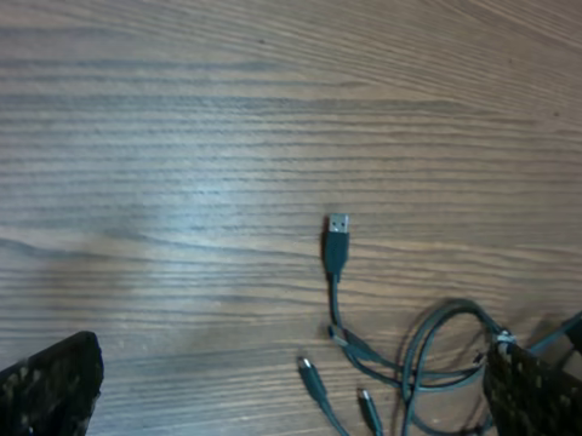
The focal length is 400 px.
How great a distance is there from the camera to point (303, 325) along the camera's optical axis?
0.885 feet

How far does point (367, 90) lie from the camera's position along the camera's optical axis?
0.299m

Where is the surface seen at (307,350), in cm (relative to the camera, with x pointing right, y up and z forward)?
(1.1, -9.1, 27.0)

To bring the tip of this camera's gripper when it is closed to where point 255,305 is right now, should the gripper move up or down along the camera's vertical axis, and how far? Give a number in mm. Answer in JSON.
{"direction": "down", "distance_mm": 23}

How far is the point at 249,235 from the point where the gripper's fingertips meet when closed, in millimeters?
168

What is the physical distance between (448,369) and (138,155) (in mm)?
282

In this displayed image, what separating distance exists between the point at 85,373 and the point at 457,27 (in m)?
0.373

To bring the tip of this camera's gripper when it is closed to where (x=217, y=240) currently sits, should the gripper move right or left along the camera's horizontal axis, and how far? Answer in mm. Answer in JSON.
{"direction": "left", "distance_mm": 47}

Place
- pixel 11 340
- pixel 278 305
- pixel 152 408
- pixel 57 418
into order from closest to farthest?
pixel 57 418 < pixel 11 340 < pixel 152 408 < pixel 278 305

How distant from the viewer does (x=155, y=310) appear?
0.771 ft

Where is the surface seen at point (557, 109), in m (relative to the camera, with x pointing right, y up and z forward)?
(0.265, 0.108, 0.383)

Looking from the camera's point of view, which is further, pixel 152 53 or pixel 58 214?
pixel 152 53

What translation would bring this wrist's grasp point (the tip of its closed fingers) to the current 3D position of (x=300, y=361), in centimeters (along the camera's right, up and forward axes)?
(0.5, -6.3, 16.9)

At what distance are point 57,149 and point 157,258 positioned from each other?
0.082 m

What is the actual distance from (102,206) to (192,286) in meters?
0.070

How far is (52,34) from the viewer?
223mm

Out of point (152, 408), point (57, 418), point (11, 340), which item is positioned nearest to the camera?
point (57, 418)

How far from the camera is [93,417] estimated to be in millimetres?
220

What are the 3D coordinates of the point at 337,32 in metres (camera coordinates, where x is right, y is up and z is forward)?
(0.035, 0.139, 0.292)

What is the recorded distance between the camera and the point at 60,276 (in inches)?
8.57

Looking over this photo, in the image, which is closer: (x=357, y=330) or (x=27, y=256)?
(x=27, y=256)

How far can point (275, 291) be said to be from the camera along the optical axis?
26.4 centimetres

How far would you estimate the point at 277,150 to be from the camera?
0.884ft

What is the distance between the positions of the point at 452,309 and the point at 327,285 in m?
0.117

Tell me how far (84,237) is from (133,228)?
0.087 ft

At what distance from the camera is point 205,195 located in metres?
0.250

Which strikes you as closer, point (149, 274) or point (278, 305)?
point (149, 274)
